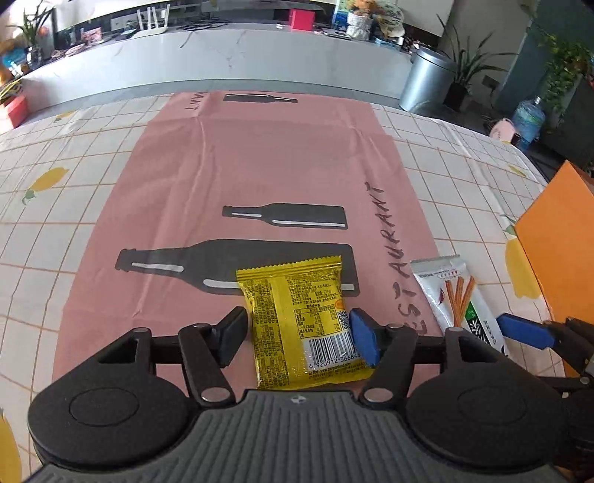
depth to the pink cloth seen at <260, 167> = 0.253 m
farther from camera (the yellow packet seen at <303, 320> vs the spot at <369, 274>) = the spot at <369, 274>
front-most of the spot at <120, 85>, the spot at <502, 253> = the spot at <502, 253>
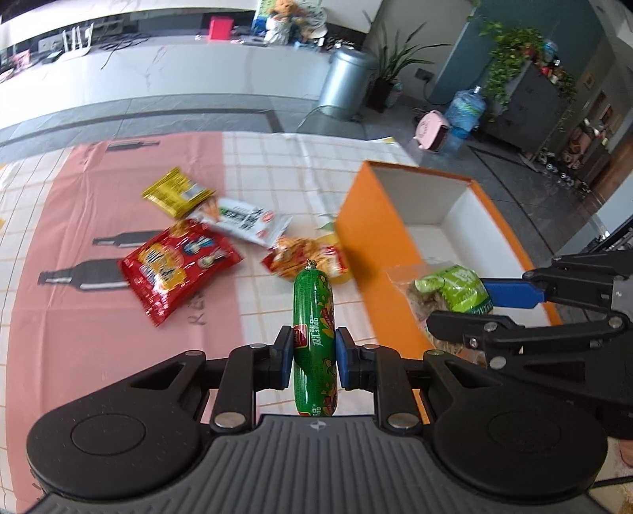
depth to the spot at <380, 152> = 0.594 m
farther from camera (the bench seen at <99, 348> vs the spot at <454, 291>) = the bench seen at <99, 348>
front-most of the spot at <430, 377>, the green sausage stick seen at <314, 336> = the spot at <430, 377>
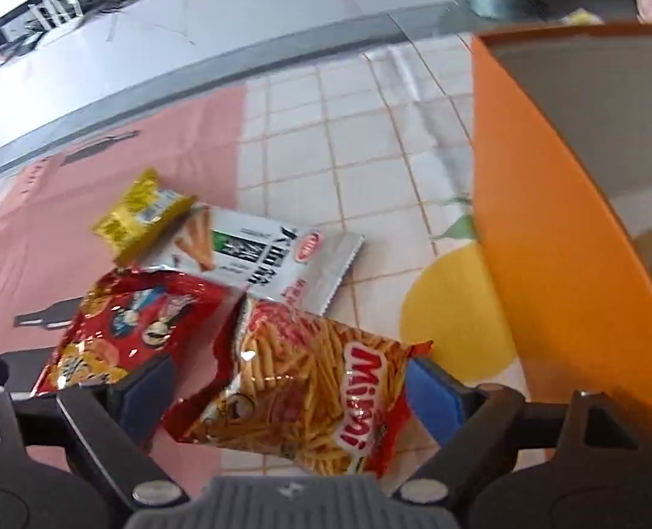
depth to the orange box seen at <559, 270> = 0.140 m
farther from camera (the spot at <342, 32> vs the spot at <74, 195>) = the spot at <342, 32>
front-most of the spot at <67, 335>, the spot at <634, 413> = the spot at <634, 413>
